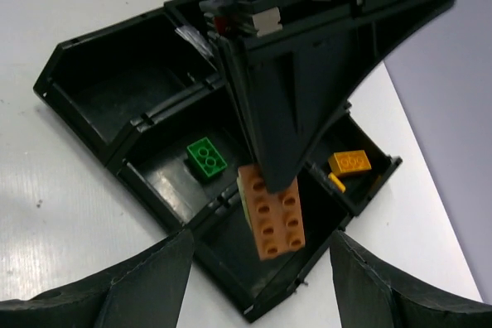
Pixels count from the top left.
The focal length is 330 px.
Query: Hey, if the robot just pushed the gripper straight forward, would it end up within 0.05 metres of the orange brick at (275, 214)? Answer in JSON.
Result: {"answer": true}
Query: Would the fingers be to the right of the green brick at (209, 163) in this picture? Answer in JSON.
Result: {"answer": true}
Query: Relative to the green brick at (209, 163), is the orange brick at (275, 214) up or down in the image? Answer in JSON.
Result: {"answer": "down"}
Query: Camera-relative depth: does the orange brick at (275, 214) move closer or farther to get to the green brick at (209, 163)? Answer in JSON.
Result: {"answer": "farther"}
